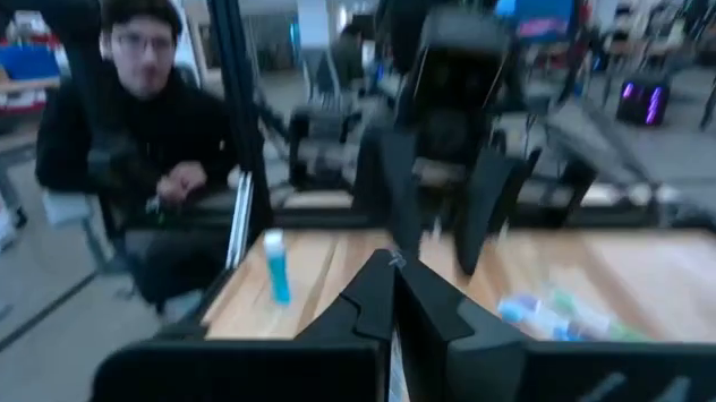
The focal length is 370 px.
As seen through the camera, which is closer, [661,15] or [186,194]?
[186,194]

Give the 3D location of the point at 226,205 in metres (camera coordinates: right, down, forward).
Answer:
(-0.265, 0.009, 0.737)

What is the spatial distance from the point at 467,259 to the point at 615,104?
19.170ft

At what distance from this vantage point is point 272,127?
0.59 meters

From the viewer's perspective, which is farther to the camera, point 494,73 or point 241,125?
point 241,125

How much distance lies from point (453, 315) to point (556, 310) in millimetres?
434

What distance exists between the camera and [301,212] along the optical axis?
691 mm

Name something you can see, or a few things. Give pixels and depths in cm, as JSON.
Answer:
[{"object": "person", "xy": [142, 121], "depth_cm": 82.8}]

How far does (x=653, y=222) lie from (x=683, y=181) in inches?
118.99

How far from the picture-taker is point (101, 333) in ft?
5.57

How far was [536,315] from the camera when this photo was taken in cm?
42.3

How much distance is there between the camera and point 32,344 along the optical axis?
166.8 cm

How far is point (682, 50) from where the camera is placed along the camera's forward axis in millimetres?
4453

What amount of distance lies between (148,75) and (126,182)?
266mm

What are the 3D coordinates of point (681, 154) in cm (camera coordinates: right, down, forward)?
(294.7, -42.4, 334.4)

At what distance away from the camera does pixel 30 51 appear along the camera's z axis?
3.10 metres

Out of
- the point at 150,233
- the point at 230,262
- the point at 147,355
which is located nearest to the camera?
the point at 147,355

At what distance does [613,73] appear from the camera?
5.03 meters
